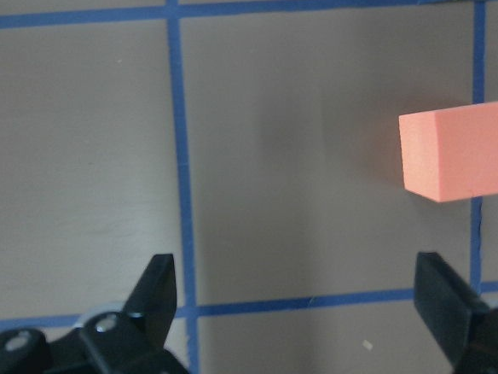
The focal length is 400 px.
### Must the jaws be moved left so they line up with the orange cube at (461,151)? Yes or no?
No

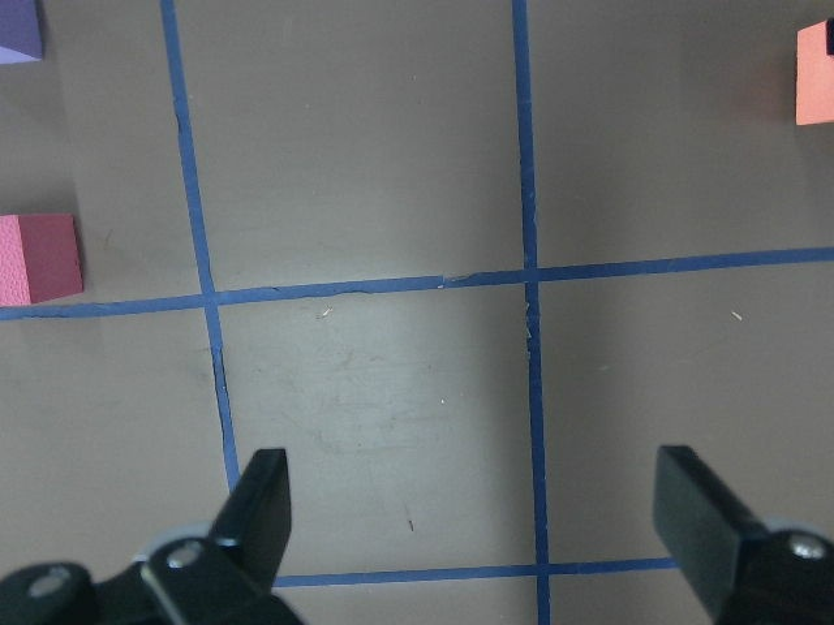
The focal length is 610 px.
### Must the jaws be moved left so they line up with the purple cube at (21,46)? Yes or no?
Yes

